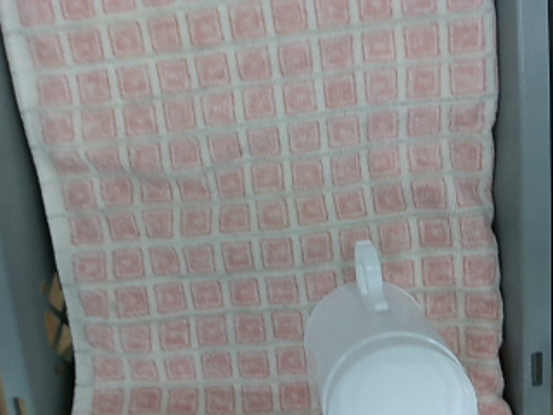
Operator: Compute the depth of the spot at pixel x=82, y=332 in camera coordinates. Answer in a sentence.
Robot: From the lens, the spot at pixel x=82, y=332 is about 31.4 centimetres away.
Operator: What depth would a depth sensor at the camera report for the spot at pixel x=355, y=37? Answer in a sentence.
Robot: The distance between the lens and the spot at pixel x=355, y=37 is 27.9 centimetres.
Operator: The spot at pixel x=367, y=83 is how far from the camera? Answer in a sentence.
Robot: The distance from the camera to the spot at pixel x=367, y=83 is 28.3 centimetres.
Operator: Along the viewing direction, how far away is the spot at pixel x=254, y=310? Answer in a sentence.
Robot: The spot at pixel x=254, y=310 has a depth from the camera of 30.6 centimetres.
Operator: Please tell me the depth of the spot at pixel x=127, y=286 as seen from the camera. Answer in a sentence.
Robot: The spot at pixel x=127, y=286 sits 31.0 centimetres from the camera.
